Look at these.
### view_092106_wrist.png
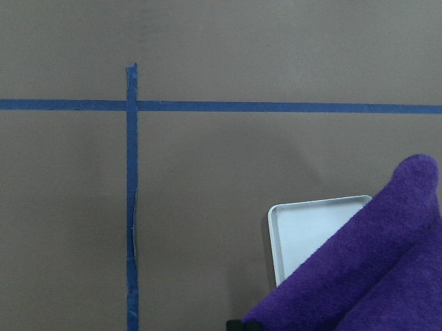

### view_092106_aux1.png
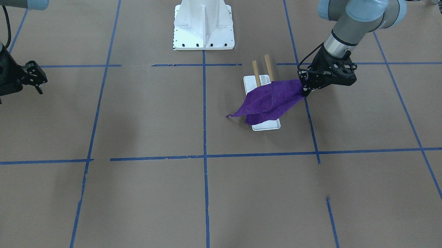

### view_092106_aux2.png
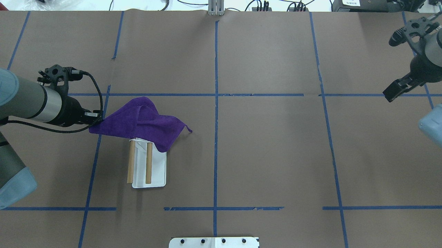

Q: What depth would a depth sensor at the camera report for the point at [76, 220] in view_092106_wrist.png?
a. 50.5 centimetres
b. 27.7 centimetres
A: b.
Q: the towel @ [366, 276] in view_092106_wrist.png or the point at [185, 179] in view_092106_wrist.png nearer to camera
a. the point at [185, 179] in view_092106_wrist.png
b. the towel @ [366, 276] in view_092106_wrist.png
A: b.
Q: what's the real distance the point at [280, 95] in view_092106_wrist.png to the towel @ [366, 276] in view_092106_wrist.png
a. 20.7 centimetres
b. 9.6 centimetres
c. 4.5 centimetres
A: a.
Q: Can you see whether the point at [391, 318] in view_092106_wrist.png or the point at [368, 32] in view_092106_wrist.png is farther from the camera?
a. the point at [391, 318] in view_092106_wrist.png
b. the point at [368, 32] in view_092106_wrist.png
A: b.
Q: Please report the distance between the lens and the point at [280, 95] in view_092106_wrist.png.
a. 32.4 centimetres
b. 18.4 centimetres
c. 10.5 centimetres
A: a.
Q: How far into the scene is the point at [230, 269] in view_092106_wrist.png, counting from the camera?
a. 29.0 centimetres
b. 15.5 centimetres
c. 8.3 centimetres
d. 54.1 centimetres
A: a.
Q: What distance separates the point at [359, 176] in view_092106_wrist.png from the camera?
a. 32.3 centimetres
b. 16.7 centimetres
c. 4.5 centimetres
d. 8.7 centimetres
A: a.
